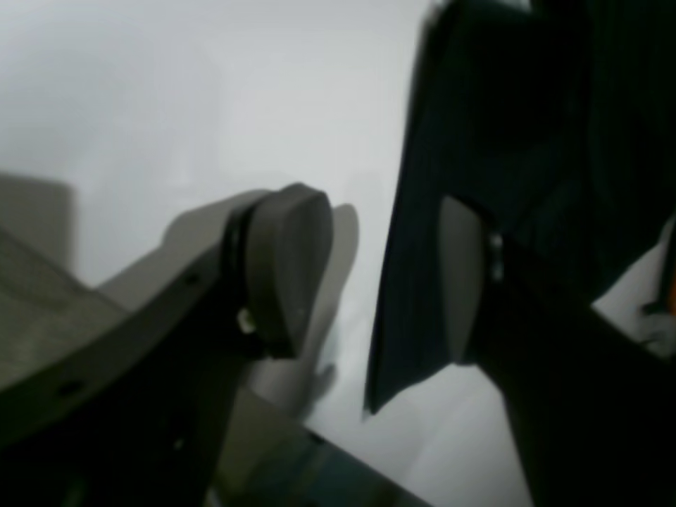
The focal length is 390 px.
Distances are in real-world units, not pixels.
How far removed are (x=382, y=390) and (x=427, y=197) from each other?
9.1cm

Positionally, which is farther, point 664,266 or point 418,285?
point 664,266

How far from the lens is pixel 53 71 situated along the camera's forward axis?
3.33 inches

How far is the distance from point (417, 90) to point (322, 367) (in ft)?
0.373

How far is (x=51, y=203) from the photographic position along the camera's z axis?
0.305 ft

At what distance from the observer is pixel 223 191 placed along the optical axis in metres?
0.114

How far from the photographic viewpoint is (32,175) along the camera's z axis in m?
0.089

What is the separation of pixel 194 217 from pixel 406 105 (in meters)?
0.083

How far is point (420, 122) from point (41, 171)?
4.55 inches

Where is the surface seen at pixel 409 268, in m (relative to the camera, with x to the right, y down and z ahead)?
(0.031, 0.006, 0.163)

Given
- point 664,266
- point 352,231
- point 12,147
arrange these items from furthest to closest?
point 664,266
point 352,231
point 12,147

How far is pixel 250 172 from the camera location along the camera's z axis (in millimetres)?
116

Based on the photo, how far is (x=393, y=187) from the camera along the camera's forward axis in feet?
0.488

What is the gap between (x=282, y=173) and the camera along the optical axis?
0.122m

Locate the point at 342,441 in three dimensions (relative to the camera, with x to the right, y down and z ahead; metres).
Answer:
(0.003, 0.086, 0.178)

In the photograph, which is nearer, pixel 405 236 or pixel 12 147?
pixel 12 147

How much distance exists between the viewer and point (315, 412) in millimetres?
163

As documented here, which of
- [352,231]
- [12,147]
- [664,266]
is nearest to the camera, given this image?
[12,147]

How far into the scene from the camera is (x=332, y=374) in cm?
16.2

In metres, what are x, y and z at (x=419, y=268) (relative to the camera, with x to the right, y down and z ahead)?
(0.036, 0.007, 0.165)

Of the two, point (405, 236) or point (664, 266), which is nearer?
point (405, 236)

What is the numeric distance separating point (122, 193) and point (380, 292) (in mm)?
99
